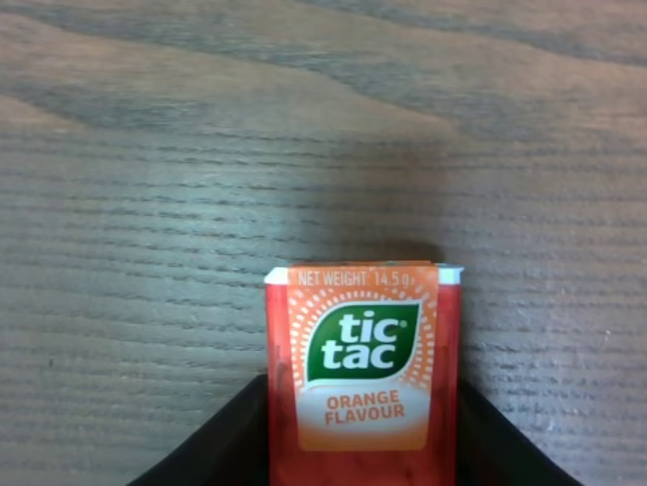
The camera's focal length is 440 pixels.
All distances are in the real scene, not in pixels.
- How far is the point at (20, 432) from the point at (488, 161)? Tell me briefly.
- The distance is about 12.1 cm.
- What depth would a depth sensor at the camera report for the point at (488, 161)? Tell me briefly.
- 9.6 cm or so.
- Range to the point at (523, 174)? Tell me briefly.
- It's 9.5 cm away.
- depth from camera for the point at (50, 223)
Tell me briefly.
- 10.2 cm from the camera.
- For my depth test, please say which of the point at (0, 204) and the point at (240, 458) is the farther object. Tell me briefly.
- The point at (0, 204) is farther.
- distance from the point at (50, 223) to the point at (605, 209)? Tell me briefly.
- It's about 12.5 cm.
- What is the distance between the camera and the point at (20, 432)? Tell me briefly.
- Depth: 10.2 cm.
